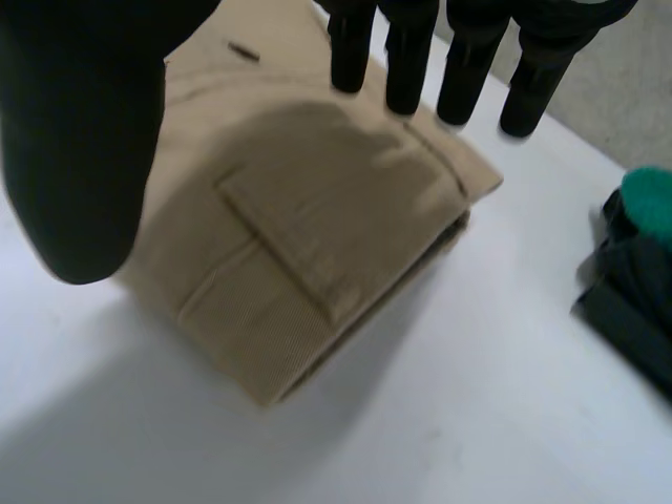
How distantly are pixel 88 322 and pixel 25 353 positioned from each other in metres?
0.02

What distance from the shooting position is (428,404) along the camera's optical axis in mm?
164

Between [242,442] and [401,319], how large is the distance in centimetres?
9.1

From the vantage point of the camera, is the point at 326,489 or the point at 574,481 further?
the point at 574,481

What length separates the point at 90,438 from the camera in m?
0.11

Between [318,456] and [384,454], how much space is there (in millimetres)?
25

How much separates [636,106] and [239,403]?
2.087 feet

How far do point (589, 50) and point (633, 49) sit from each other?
0.05m

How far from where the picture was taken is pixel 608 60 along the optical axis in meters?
0.53

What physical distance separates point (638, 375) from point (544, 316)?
0.06 metres

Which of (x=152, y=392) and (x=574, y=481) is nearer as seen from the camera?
(x=152, y=392)

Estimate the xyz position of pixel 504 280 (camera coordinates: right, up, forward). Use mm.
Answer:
(103, -19, 246)

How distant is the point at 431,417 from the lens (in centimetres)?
16.1

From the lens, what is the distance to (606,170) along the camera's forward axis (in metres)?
0.52

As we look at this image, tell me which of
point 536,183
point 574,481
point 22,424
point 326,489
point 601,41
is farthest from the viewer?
point 601,41

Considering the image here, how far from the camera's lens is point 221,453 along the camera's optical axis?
0.399 ft

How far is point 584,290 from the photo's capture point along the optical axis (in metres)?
0.28

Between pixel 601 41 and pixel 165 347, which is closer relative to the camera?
pixel 165 347

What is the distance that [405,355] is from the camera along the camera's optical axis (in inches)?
6.95

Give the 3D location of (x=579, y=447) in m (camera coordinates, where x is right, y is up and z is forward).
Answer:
(0.110, -0.089, 0.183)

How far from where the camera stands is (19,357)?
11.6 centimetres

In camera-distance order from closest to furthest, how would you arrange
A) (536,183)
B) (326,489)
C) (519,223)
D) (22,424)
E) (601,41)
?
(22,424) < (326,489) < (519,223) < (536,183) < (601,41)

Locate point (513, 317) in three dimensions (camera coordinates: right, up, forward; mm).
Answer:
(100, -38, 226)
